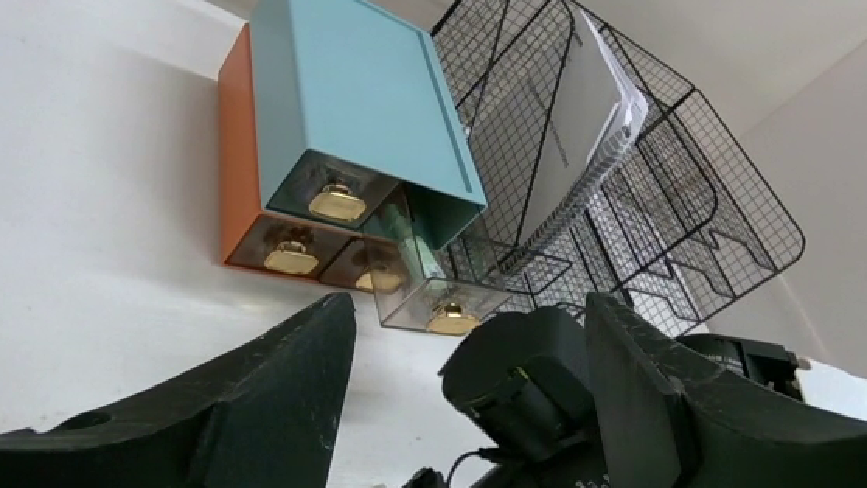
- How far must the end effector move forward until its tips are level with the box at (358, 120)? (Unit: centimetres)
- 27.2 cm in the pointing direction.
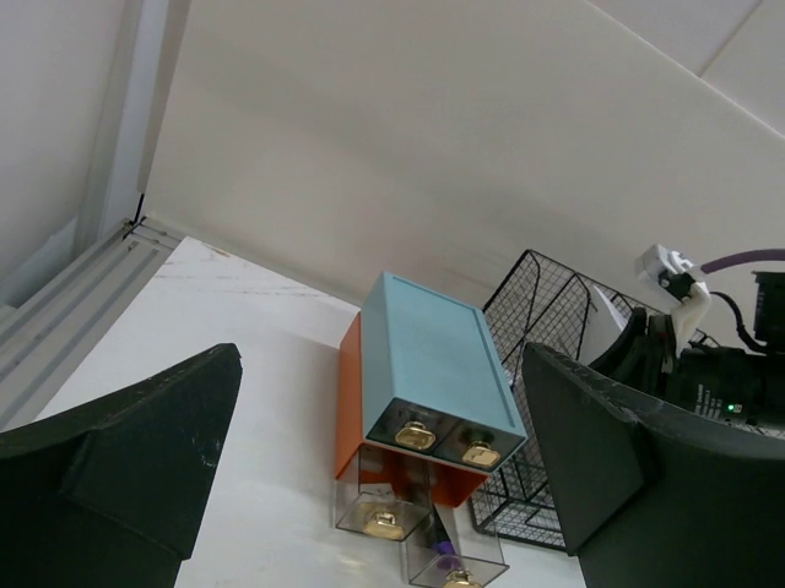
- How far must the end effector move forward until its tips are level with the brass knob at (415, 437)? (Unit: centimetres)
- 11.5 cm in the pointing direction.
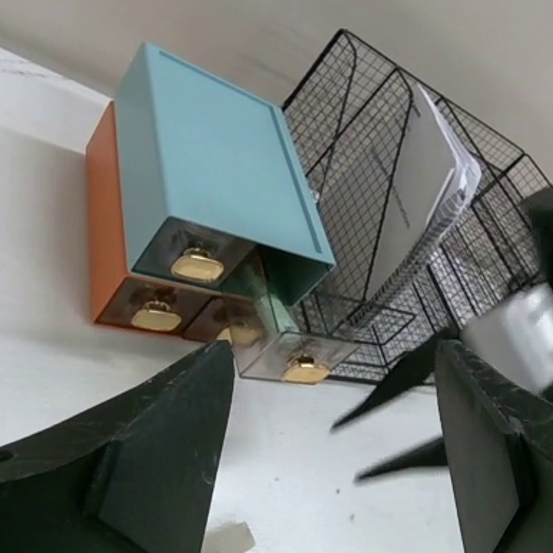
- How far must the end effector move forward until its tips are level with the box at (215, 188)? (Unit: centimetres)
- 27.2 cm in the pointing direction.
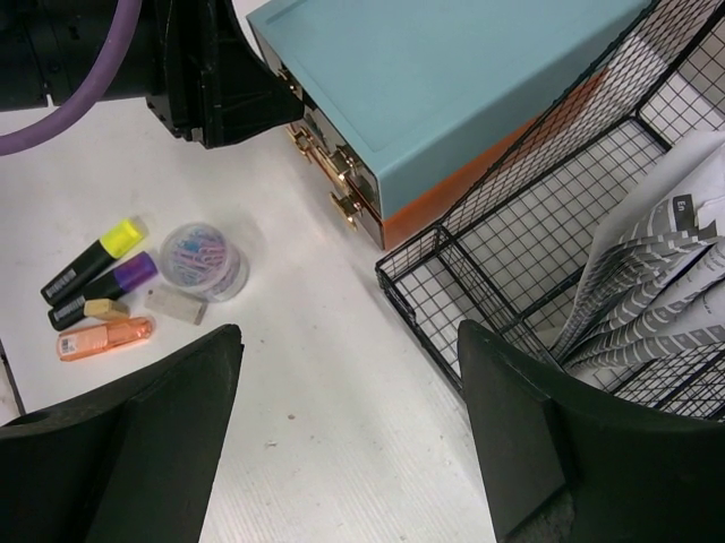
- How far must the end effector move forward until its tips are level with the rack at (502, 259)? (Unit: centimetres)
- 18.5 cm in the pointing direction.
